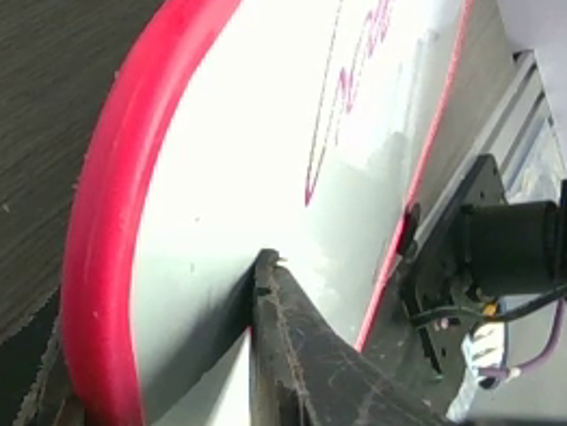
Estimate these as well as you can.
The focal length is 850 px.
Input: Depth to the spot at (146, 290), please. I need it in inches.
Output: 4 in
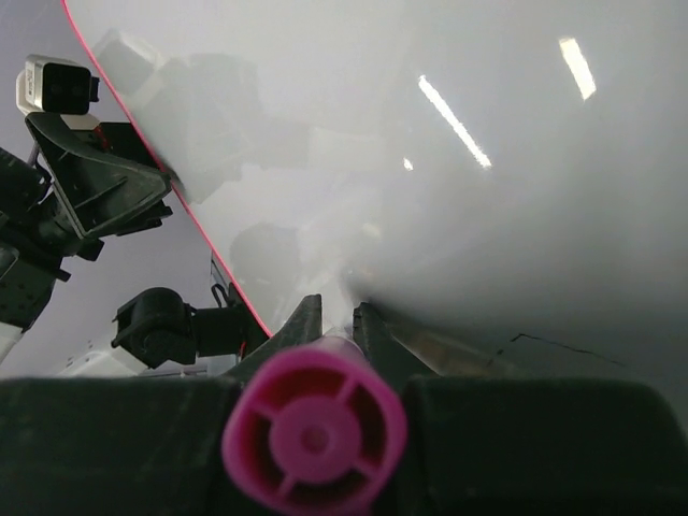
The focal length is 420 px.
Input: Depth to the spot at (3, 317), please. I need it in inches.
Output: 16 in
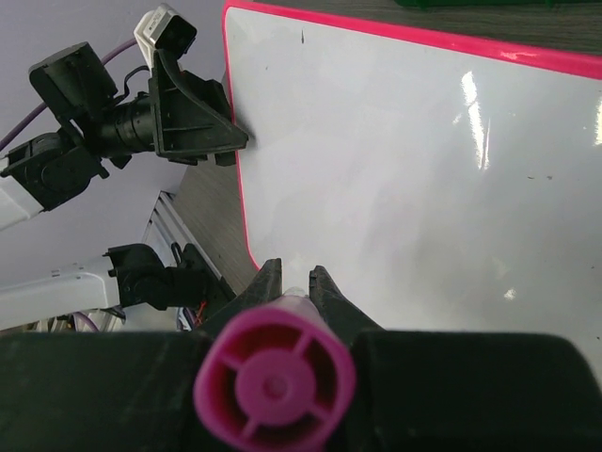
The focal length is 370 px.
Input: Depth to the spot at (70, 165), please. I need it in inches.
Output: 15 in
